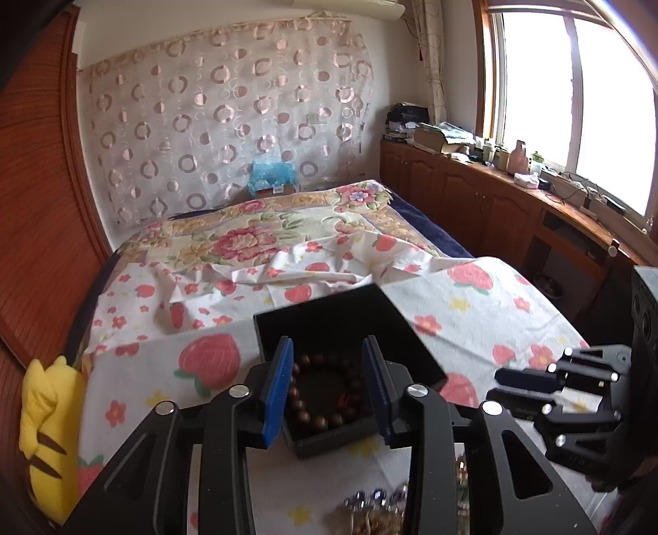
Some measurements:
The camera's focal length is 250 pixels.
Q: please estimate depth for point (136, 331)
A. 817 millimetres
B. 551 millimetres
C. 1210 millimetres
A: B
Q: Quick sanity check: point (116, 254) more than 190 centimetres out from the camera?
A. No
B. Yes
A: A
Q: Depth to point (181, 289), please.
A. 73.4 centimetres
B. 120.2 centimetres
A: A
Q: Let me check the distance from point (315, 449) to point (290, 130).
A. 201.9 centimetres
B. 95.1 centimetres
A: A
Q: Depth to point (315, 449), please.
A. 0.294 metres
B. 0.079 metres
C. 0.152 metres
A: C
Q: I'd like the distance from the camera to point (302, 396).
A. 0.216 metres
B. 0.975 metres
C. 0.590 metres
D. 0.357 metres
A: A
